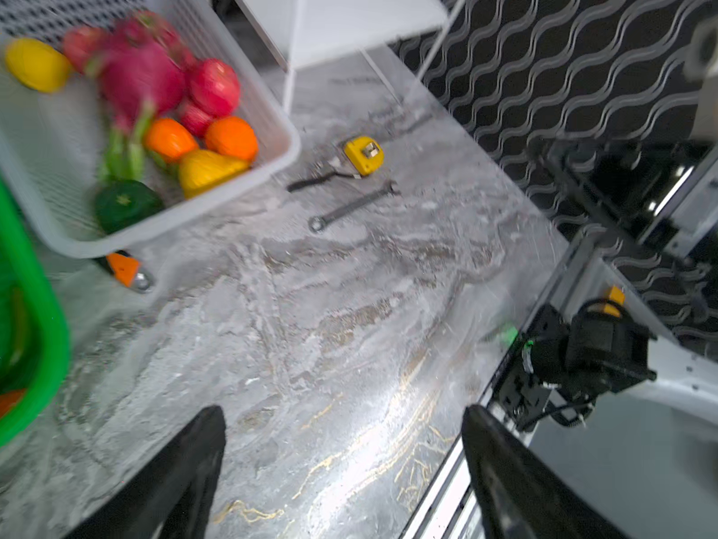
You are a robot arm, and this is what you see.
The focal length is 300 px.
Work out how far the gripper fingertips are from the wrench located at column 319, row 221.
=> About 0.375 m.
